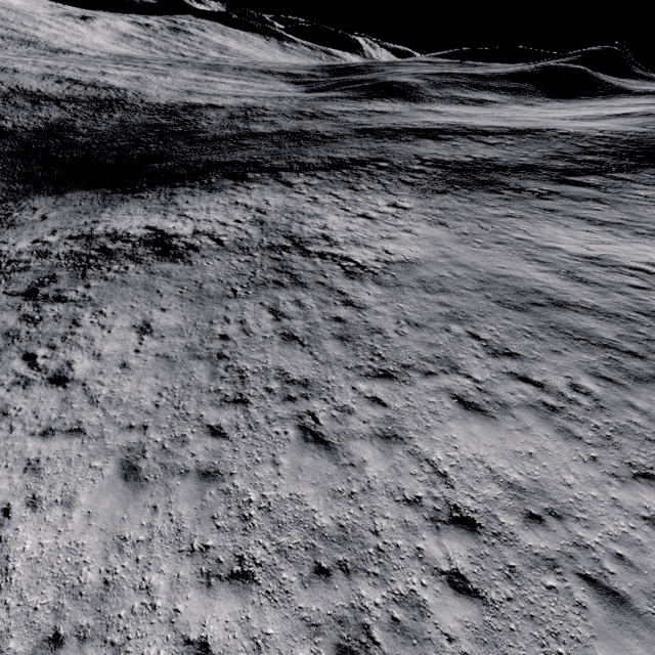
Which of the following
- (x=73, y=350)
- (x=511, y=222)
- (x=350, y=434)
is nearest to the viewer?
(x=350, y=434)

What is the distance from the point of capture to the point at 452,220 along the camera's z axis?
67.3 ft

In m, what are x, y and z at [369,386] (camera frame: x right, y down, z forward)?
(1.20, 1.66, 9.25)

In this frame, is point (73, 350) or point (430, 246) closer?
point (73, 350)

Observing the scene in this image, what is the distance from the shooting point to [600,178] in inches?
1008

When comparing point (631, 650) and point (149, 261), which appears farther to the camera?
point (149, 261)

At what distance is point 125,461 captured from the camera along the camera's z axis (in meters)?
7.59

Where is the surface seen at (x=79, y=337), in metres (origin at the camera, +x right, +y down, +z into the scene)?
(-9.15, 0.36, 12.08)

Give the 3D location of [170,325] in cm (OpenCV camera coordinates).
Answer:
(-593, -6, 1236)

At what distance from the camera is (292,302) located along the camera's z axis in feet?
43.6

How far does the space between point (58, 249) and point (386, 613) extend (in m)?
26.3

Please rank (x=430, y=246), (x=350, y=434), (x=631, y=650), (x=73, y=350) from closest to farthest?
(x=631, y=650) < (x=350, y=434) < (x=73, y=350) < (x=430, y=246)

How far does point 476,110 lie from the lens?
62781 millimetres

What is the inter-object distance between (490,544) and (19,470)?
1011 cm

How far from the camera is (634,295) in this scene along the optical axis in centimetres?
1295

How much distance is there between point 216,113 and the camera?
59781mm

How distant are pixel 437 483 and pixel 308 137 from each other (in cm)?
4737

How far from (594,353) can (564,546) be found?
6608 millimetres

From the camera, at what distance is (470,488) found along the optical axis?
675 centimetres

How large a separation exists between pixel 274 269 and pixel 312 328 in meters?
5.41

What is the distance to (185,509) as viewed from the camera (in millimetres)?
6598

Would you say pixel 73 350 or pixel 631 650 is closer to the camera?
pixel 631 650

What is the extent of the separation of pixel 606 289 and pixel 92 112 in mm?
80089
